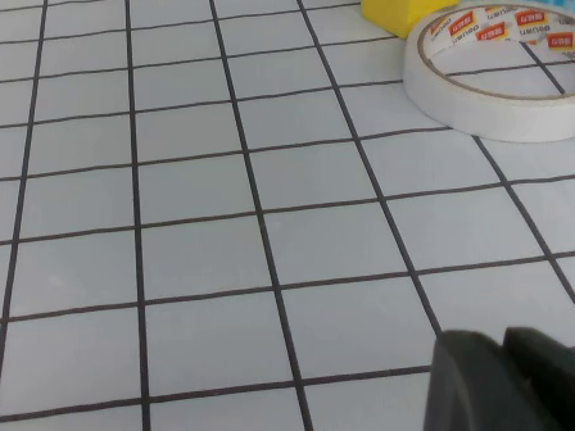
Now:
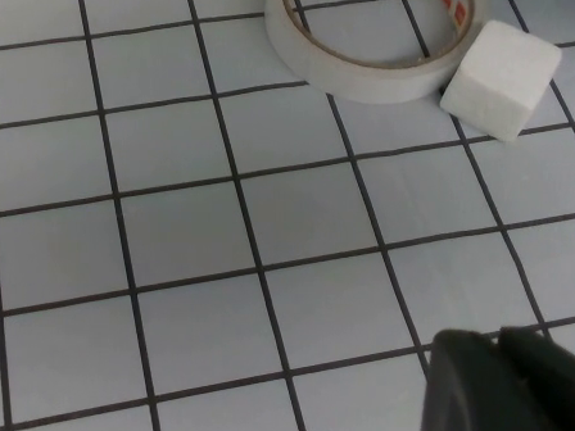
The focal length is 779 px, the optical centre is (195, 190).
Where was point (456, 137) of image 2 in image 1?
out of view
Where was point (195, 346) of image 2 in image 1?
[345, 337]
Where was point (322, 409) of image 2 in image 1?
hidden
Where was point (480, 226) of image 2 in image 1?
out of view
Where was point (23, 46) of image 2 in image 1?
[175, 108]
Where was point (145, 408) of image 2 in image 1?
[291, 390]
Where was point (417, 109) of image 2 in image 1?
[571, 147]
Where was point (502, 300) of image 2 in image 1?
out of view
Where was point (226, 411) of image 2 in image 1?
[383, 396]
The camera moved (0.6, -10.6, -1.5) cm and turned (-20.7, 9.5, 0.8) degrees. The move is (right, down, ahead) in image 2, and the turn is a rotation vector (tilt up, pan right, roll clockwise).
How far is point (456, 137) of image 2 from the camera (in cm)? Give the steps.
Same point in image 1: out of view, so can't triangulate
Estimated depth ≈ 33.6 cm
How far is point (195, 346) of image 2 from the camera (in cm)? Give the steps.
Same point in image 1: (345, 337)
Lens distortion: small
Without the rotation = (345, 337) rotated by (20.7, -9.5, -0.8) degrees = (213, 51)
Parallax in y = 51 - 346 = -295 px
Pixels from centre = 51 - 190 = -139 px
Depth = (focal length * move down - pixels from centre * move ahead) / parallax = (779 * (-10.6) - (-139) * (-1.5)) / (-295) = (-8257.4 - 208.5) / (-295) = -8465.9 / (-295) = 28.7 cm
